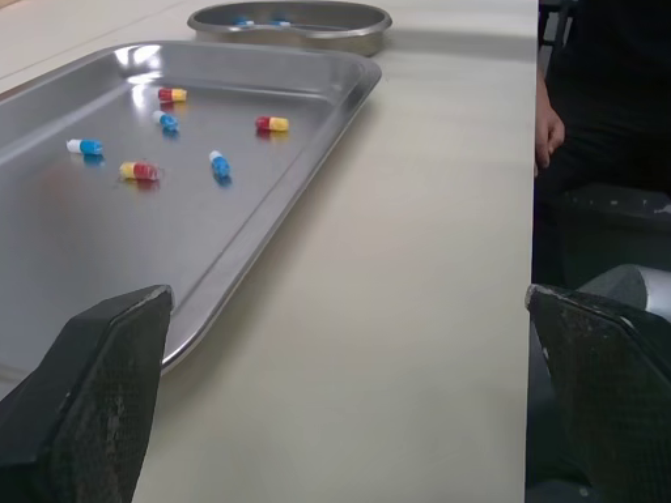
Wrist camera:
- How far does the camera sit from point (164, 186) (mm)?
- 255 millimetres
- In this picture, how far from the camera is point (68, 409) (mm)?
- 59 millimetres
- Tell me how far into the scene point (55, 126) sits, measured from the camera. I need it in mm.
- 315 millimetres
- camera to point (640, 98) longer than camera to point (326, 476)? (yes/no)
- Yes
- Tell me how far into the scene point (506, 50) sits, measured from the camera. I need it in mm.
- 443 millimetres
